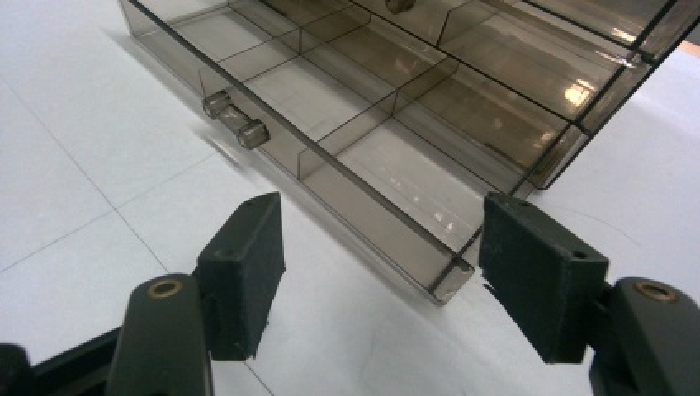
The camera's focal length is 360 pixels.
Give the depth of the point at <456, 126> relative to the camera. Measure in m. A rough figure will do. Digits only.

0.20

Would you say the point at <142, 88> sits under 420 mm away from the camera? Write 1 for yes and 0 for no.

1

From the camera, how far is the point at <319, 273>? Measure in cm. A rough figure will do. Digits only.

14

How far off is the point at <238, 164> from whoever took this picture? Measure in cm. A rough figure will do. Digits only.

16

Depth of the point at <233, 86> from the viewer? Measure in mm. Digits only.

152

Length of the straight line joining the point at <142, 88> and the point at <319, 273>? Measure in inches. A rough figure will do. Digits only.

5

